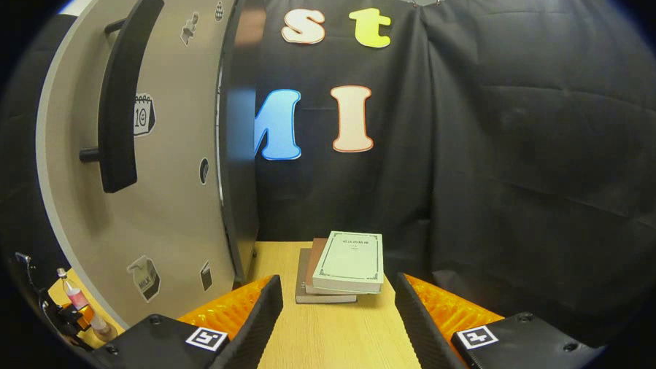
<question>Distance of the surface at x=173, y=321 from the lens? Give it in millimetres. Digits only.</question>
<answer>69</answer>
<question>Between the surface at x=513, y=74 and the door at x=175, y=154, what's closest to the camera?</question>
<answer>door at x=175, y=154</answer>
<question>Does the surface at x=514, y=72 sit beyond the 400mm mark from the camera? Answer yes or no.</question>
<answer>Yes</answer>
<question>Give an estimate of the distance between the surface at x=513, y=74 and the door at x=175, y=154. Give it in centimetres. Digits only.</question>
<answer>89.3</answer>
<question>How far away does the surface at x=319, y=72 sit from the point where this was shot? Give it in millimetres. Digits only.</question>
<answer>837</answer>
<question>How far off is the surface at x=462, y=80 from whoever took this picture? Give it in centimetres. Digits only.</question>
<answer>66.3</answer>
